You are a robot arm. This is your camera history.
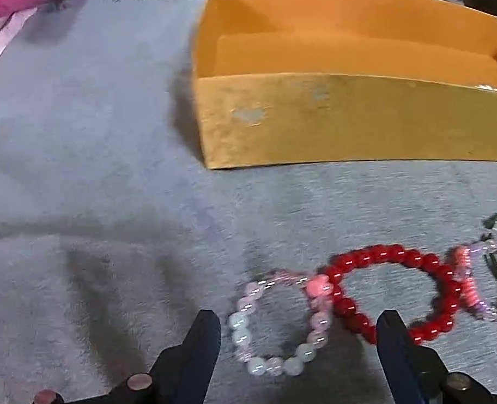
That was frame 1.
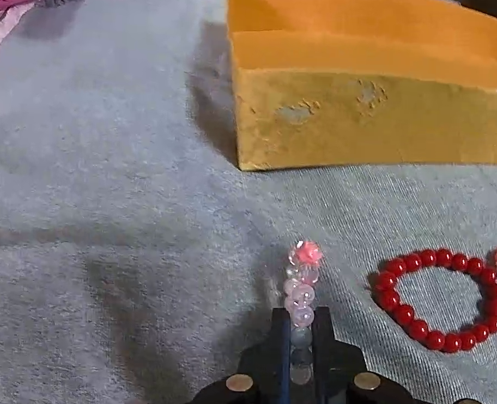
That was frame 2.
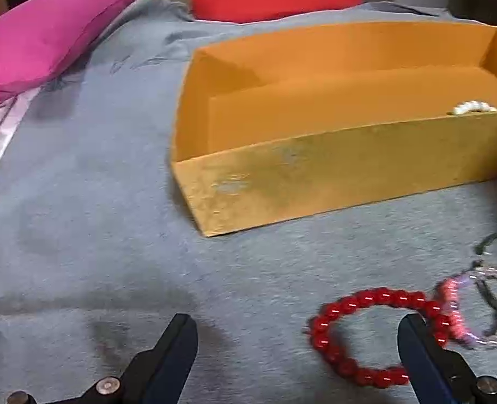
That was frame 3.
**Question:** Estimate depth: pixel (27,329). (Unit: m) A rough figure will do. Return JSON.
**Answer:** {"value_m": 0.19}

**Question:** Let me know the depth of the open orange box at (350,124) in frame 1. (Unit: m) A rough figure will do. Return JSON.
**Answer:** {"value_m": 0.17}

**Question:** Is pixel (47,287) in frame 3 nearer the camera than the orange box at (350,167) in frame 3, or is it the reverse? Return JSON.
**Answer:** {"value": "orange box at (350,167) in frame 3"}

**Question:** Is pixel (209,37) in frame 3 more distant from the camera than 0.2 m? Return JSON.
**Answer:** {"value": true}

